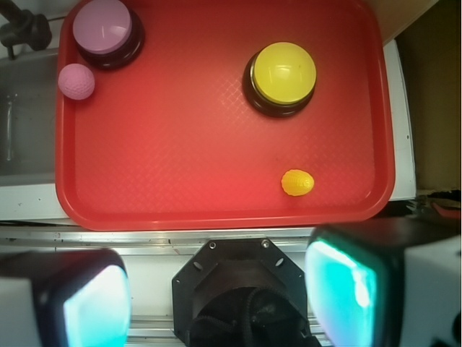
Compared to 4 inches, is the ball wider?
No.
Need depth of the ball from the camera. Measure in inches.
10
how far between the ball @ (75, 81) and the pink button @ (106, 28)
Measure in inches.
3
